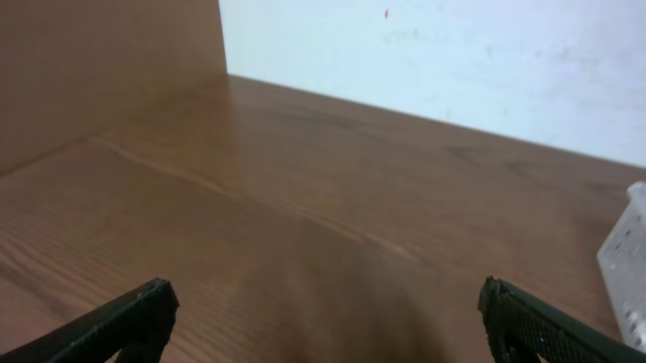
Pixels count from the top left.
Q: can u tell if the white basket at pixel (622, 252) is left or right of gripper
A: right
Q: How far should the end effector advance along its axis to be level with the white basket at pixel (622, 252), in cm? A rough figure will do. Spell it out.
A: seventeen centimetres
